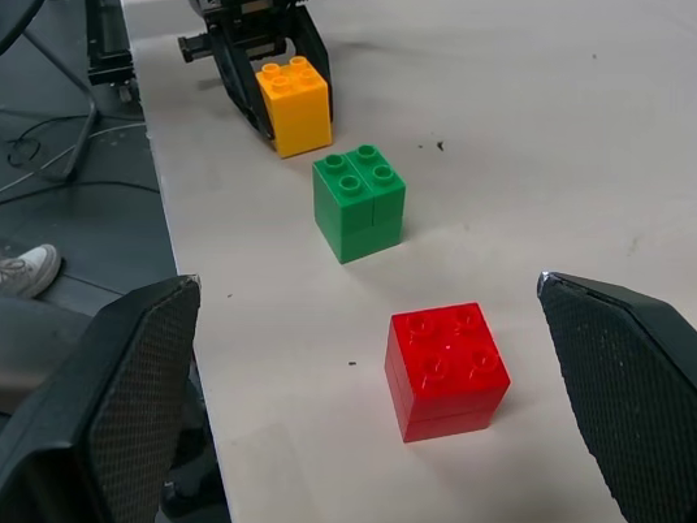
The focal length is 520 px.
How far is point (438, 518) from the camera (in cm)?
15.8
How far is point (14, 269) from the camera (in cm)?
111.1
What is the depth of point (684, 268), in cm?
21.8
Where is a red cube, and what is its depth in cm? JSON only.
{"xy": [447, 377], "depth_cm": 15.6}
